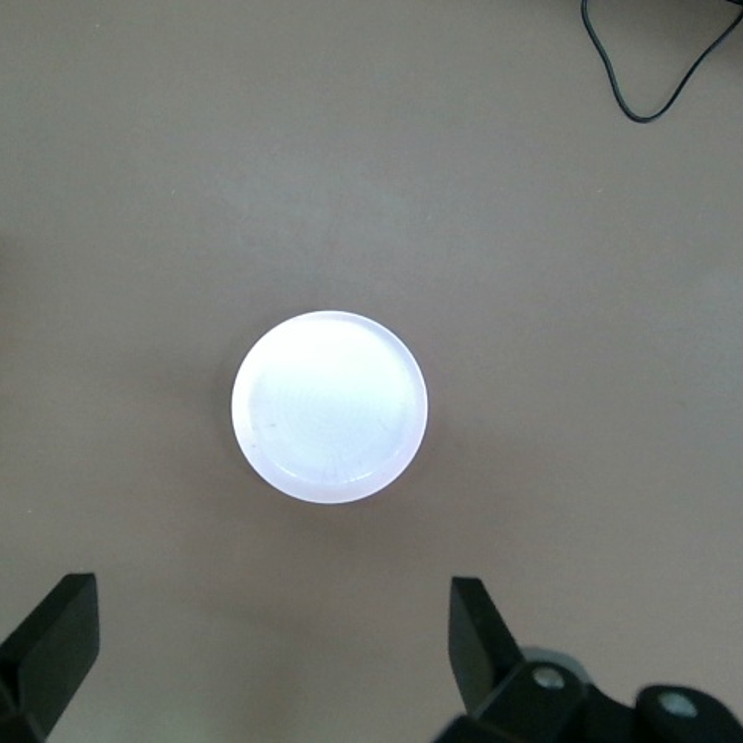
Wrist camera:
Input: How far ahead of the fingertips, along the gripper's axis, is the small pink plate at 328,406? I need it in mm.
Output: The remaining forward travel before the fingers are even with the small pink plate at 328,406 is 413 mm.
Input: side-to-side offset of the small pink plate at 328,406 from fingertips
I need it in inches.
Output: Lining my fingers up with the small pink plate at 328,406 takes a sideways move of 0.9 in to the right.
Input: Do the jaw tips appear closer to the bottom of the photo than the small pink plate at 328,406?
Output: Yes.
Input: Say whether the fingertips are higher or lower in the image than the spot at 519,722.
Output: The fingertips are higher in the image.
